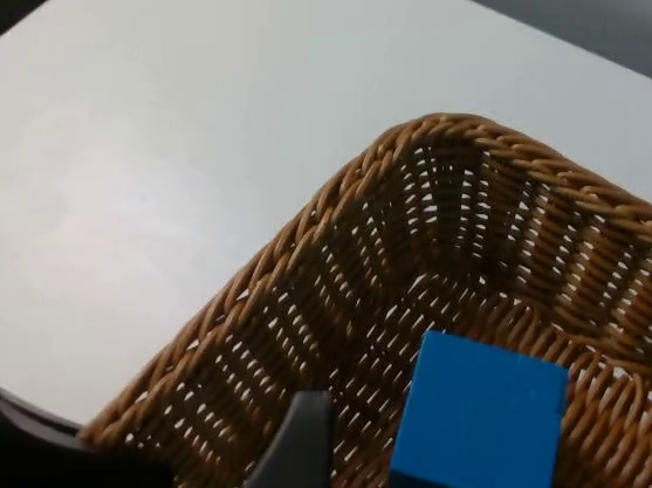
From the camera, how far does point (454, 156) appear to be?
0.295 m

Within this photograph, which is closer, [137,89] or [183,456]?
[183,456]

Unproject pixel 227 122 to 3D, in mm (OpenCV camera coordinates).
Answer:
(-75, -93, 543)

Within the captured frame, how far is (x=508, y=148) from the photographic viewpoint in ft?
0.927

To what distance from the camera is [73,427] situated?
0.230 metres

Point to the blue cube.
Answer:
(480, 424)

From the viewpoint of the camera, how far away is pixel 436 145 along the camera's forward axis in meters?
0.293

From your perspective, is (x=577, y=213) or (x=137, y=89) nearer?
(x=577, y=213)

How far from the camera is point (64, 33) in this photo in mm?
618

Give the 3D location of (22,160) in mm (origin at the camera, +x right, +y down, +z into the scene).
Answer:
(-230, -63, 546)

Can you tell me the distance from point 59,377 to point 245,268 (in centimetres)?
23.6

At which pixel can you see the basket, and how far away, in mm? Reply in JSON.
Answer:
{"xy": [340, 255], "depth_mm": 293}

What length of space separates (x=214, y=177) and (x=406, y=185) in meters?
0.244

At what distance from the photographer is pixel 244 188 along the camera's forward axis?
0.507 metres

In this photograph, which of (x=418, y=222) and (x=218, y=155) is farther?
(x=218, y=155)

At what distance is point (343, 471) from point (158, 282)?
0.217m

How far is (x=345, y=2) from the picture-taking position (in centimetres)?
59.7

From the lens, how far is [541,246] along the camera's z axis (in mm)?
303

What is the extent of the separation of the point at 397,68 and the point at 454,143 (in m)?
0.277
